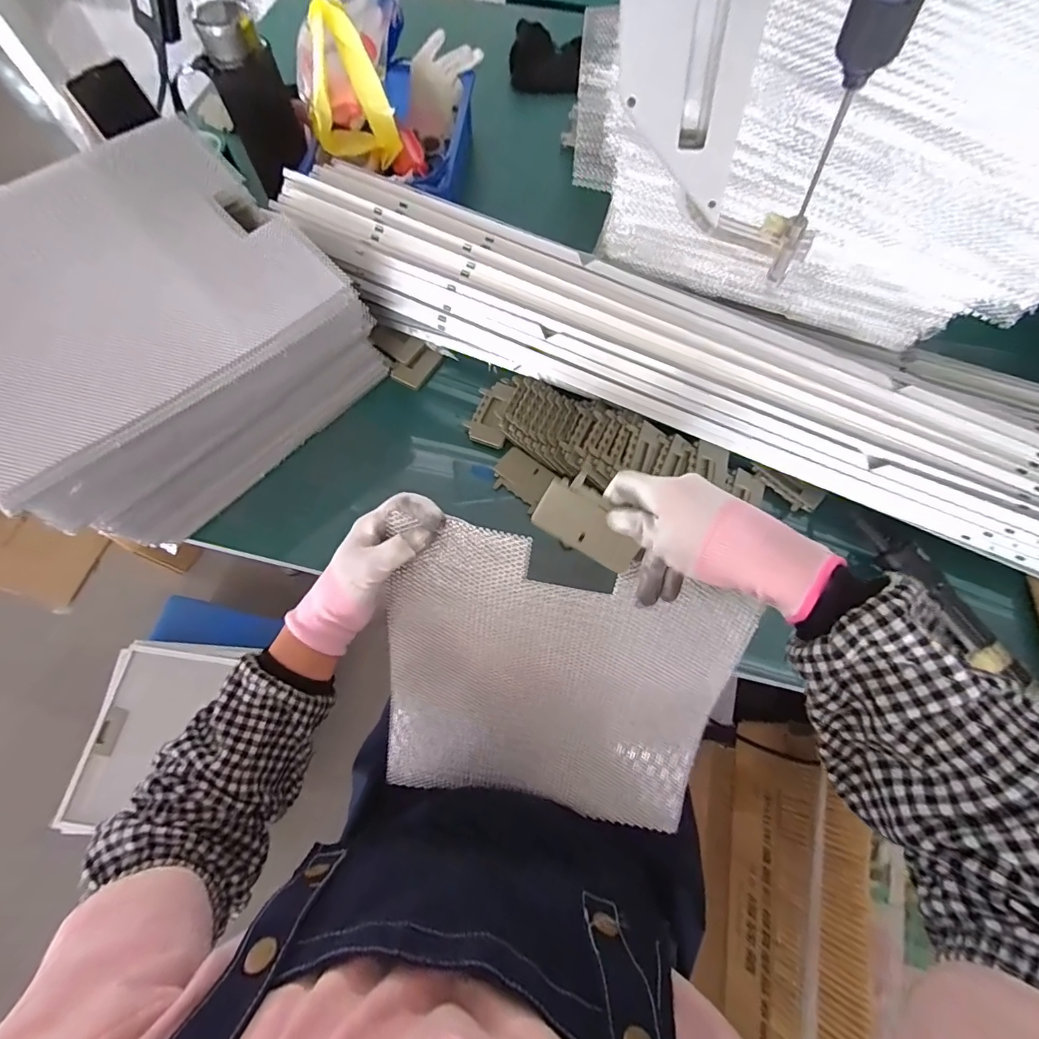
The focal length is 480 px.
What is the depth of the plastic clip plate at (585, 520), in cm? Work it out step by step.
Edge pixels: (543, 493), (637, 555)
Physical span ≈ 8.9 cm
Span in pixels = √((637 − 543)² + (555 − 493)²) = 113 px
Distance from the camera = focal length × physical span / span in pixels = 480 × 8.9 / 113 = 37.8 cm
